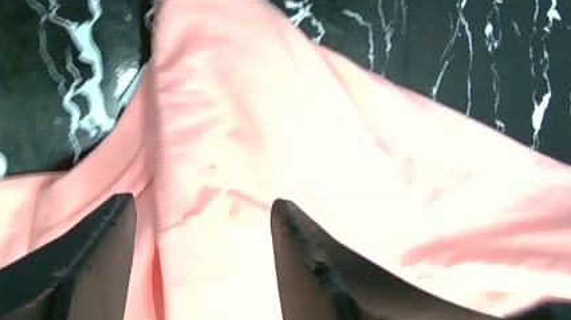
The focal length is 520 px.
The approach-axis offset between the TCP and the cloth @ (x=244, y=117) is 110 millimeters.
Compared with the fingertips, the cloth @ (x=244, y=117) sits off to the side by 20 millimeters right.
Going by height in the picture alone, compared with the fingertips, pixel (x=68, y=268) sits lower.
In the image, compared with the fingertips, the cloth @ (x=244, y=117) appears higher.
